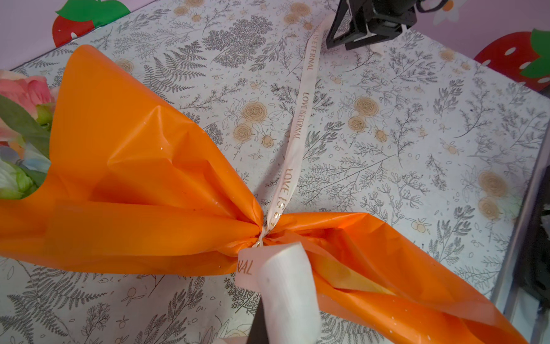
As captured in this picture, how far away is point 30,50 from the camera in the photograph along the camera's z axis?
36.7 cm

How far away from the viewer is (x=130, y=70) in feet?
1.158

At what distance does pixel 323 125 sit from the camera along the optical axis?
325 millimetres

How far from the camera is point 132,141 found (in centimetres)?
18.8

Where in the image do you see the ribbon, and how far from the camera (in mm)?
[297, 124], 319 mm

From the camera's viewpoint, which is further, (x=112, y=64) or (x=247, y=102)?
(x=247, y=102)

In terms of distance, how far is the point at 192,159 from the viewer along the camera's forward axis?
8.06 inches

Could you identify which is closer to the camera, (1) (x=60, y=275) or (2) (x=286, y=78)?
(1) (x=60, y=275)

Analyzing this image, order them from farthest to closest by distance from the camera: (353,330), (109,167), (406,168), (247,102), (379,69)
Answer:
(379,69) > (247,102) > (406,168) > (353,330) > (109,167)

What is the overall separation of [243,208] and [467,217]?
294mm

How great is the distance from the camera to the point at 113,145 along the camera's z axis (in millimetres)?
182

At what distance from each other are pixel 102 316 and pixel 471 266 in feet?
1.358

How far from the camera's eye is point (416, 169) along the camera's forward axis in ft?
0.983

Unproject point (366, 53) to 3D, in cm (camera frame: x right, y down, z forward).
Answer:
(17.2, -20.7, 40.7)

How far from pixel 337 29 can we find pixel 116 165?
1.169 feet

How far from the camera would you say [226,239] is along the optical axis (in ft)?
0.550

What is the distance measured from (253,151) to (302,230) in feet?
0.453

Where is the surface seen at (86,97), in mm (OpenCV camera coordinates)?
(-170, -63, 189)
